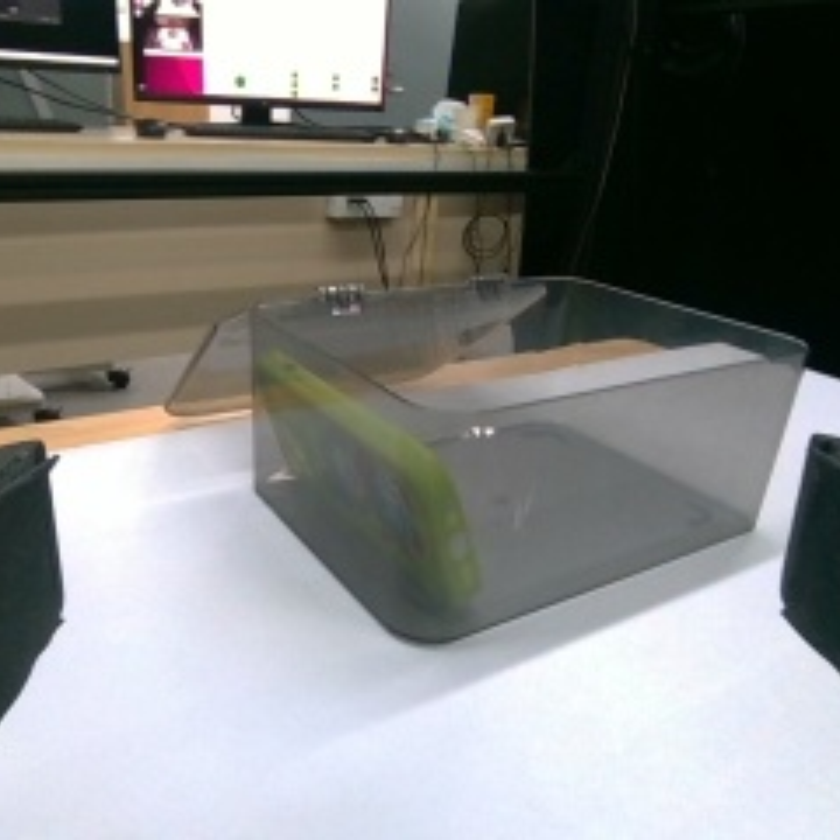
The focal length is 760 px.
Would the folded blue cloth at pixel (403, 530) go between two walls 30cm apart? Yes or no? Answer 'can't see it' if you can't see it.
can't see it

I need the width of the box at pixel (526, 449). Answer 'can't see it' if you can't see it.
25.7cm.

